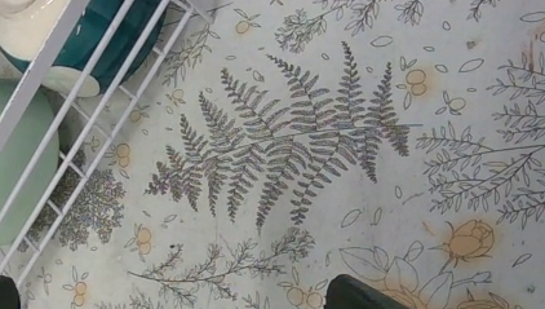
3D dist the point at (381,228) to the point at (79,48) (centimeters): 19
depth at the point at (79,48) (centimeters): 30
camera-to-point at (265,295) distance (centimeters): 30
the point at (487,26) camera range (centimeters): 29
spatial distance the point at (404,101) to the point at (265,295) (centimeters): 12
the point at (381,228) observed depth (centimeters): 29
